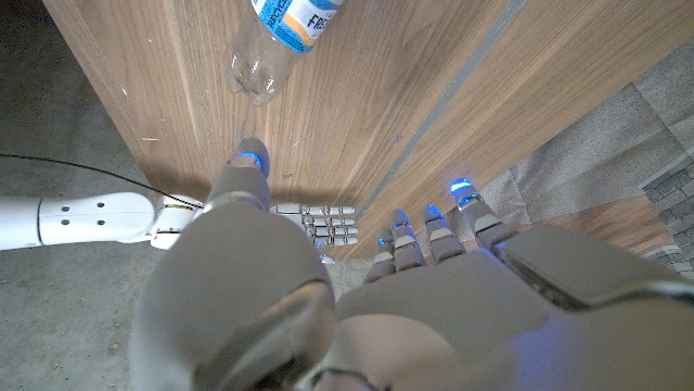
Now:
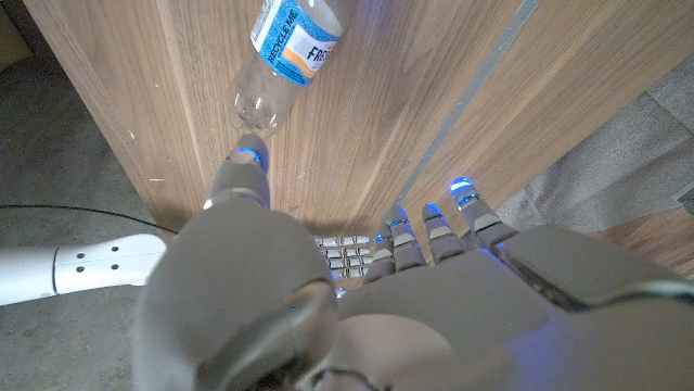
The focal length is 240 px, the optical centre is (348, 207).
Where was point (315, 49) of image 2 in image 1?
[315, 17]
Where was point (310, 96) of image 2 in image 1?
[308, 63]
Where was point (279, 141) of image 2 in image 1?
[275, 108]
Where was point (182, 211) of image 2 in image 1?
[176, 172]
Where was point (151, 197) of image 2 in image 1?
[143, 155]
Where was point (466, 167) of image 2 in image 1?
[457, 146]
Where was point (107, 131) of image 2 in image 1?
[98, 86]
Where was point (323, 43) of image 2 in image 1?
[324, 12]
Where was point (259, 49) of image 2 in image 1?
[259, 12]
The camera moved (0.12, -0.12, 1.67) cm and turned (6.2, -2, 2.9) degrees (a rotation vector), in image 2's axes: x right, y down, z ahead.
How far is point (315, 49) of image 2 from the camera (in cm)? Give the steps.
In image 1: (315, 17)
Lens distortion: small, but non-square pixels can throw off triangulation
Depth by eye ≈ 20.6 cm
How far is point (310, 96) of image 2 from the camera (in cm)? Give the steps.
In image 1: (308, 63)
Lens distortion: small, but non-square pixels can throw off triangulation
Depth by eye ≈ 30.7 cm
